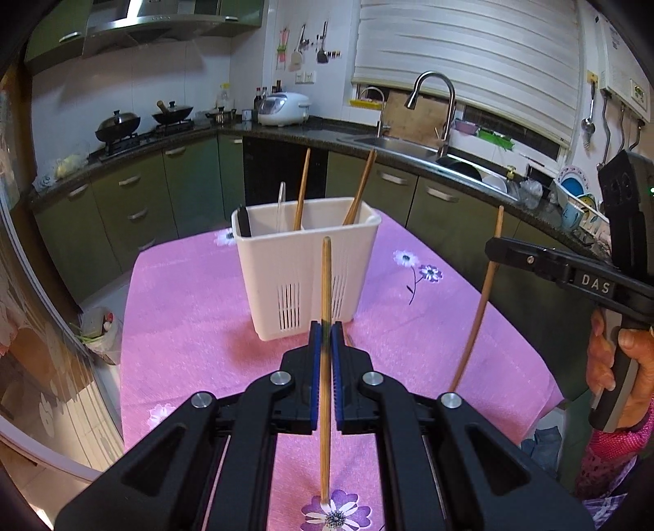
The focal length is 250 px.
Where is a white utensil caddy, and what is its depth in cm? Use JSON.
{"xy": [305, 260], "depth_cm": 23.7}
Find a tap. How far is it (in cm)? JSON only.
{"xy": [451, 107], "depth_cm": 90.8}
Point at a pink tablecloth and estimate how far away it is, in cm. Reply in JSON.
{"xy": [195, 311], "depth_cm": 32.9}
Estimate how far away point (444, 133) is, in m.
1.007
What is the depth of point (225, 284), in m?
0.377
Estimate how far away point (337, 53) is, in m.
1.180
